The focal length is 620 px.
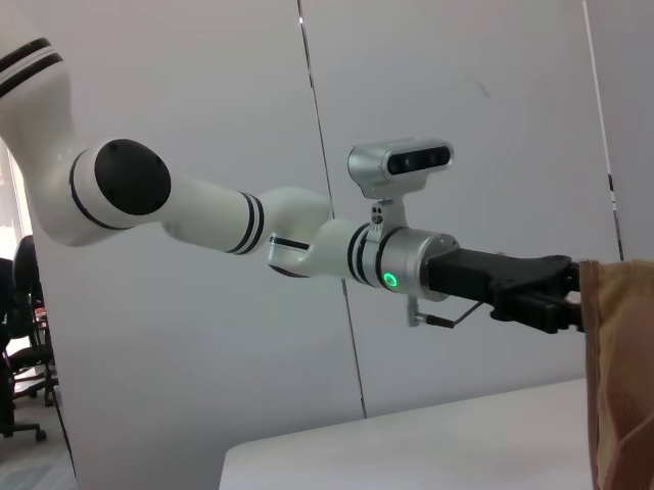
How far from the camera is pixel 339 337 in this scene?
0.857 metres

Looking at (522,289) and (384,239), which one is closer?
(522,289)

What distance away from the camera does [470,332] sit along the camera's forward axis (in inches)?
34.43

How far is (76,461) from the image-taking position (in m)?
0.817

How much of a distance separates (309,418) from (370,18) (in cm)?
55.7

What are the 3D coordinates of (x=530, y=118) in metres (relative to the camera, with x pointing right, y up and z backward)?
(0.279, 0.181, -0.884)

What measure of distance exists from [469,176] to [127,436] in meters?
0.584

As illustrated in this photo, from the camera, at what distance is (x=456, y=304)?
87.3 cm

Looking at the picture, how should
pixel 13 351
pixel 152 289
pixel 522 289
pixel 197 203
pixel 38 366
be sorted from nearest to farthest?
pixel 522 289 → pixel 197 203 → pixel 152 289 → pixel 13 351 → pixel 38 366

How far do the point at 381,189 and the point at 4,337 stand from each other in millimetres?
3336

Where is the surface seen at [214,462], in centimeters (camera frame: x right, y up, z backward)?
(-16.0, -29.0, -83.4)

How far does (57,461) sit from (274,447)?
2.704m

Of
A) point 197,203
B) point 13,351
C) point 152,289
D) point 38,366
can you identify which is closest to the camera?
point 197,203

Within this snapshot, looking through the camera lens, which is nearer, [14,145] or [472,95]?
[14,145]

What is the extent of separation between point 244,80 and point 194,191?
14.99 inches

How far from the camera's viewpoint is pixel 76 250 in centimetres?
81.7

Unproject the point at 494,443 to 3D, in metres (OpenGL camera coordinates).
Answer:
(0.174, -0.215, -0.679)

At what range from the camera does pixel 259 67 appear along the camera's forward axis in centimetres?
84.1

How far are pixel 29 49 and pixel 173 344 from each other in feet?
1.565

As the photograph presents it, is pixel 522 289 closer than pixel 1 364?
Yes

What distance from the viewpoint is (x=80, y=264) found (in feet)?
2.682

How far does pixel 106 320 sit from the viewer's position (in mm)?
821

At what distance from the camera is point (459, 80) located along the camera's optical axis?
87.2 cm
